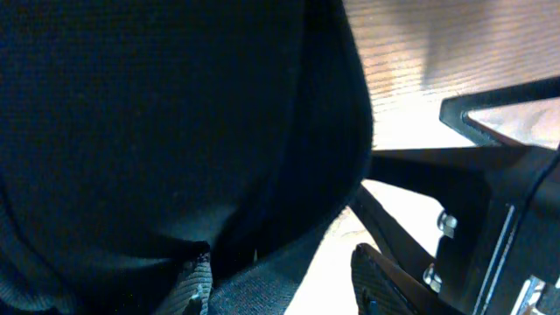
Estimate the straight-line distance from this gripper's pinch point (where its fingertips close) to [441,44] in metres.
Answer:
0.17

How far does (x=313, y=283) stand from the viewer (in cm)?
23.6

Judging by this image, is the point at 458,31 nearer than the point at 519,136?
Yes

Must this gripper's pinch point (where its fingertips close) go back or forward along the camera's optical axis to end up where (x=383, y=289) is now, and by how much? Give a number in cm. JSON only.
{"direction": "back", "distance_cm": 2.7}

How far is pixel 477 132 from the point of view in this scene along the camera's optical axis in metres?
0.16

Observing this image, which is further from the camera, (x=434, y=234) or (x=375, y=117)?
(x=434, y=234)

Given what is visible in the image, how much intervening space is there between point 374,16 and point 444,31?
59 mm

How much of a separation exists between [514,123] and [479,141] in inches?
6.02

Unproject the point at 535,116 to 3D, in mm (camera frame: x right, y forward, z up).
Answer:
(254, 282, 41)

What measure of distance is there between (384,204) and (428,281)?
148mm

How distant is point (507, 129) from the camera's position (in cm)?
27.0

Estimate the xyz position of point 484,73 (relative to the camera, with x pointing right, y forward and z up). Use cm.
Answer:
(15.6, 21.8, 6.6)

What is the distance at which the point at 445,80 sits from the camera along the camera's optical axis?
7.94 inches

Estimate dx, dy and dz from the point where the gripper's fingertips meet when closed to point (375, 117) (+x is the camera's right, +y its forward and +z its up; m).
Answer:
(0.063, 0.092, 0.060)

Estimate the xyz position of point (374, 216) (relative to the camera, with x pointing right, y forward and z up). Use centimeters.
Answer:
(3.6, 11.1, -2.3)

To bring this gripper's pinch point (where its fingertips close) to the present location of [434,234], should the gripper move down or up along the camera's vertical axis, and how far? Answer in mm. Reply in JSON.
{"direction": "down", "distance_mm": 47}

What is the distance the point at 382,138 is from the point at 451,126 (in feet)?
0.14

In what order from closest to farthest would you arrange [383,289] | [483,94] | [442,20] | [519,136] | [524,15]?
[383,289], [483,94], [442,20], [524,15], [519,136]

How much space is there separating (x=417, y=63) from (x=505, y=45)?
91 mm

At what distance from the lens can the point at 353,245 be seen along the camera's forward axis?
0.782 feet

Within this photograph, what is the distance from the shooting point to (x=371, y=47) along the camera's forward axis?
0.16 meters

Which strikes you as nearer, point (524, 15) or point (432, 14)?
point (432, 14)

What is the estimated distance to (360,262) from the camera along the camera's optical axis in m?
0.09

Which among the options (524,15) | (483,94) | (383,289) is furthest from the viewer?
(524,15)

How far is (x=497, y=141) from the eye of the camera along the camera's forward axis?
0.16m

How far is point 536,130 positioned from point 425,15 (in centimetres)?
22.9

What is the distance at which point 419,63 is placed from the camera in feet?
0.60
